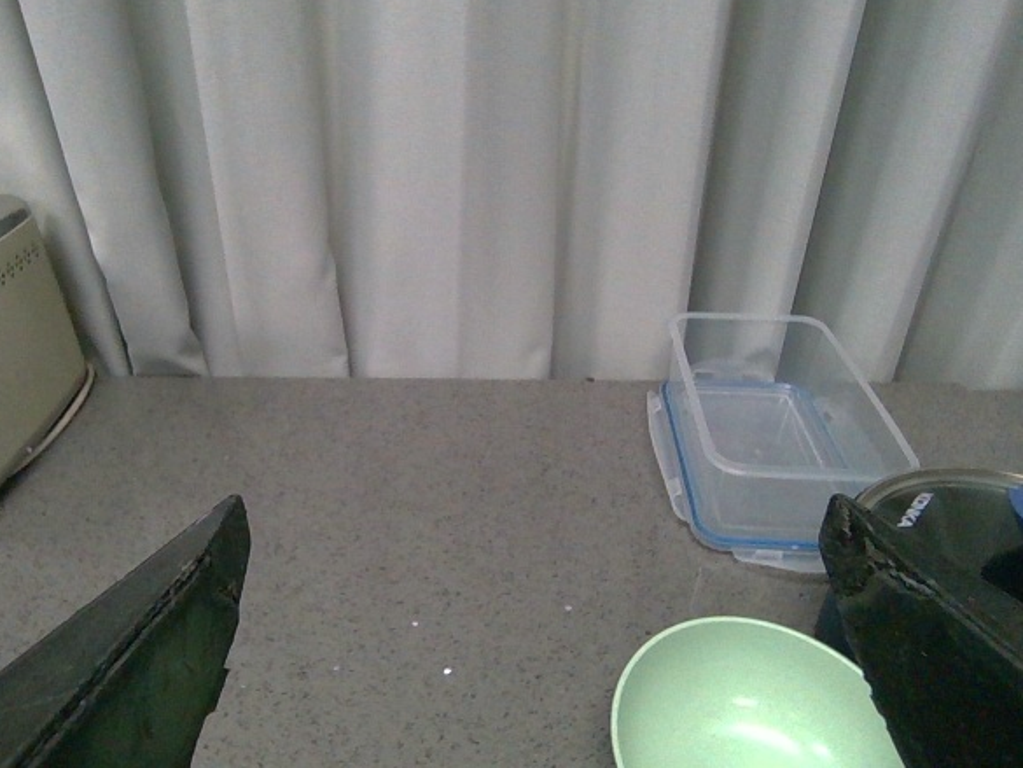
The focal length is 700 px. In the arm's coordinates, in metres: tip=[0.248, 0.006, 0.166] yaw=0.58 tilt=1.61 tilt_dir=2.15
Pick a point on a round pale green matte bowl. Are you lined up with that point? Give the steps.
Round pale green matte bowl: pixel (726, 690)
Where the gripper would land, going straight down: below the image
Gap right in the image ≈ 0.119 m
Gap up in the image ≈ 0.155 m
Image right, in the arm's axes = (cos(yaw), sin(yaw)) = (cos(0.58), sin(0.58)) = (0.836, 0.548)
Image up, in the arm's axes = (-sin(yaw), cos(yaw)) = (-0.548, 0.836)
Move = gap right * image right + gap up * image up = 0.119 * (0.836, 0.548) + 0.155 * (-0.548, 0.836) = (0.015, 0.195) m
Target = tip + move = (0.248, 0.006) + (0.015, 0.195) = (0.263, 0.201) m
Distance to move = sqrt(0.015^2 + 0.195^2) = 0.196 m
Lined up (within 0.02 m)? 0.196 >= 0.02, so no
